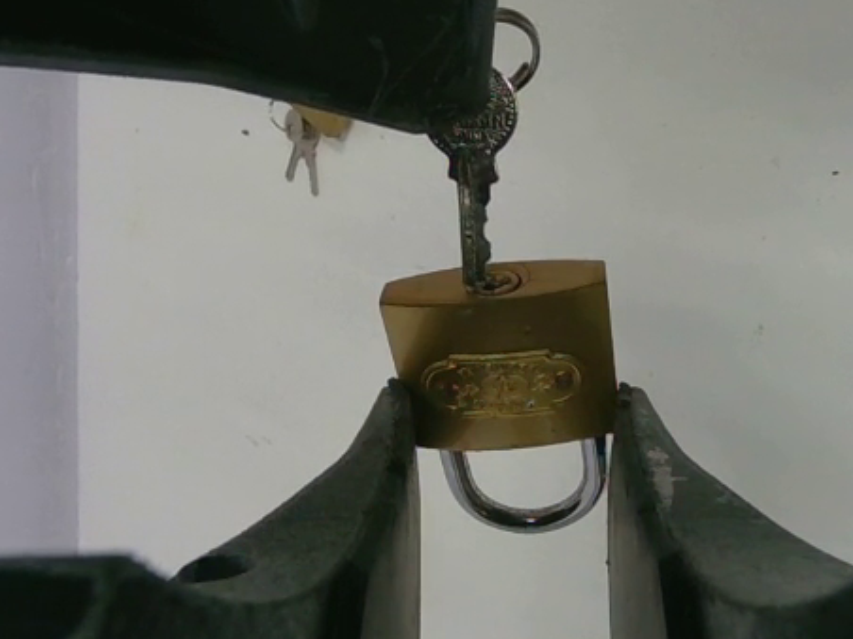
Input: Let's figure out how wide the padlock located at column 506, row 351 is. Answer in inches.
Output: Roughly 1.4 inches.
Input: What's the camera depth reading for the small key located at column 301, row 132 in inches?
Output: Roughly 18.1 inches.
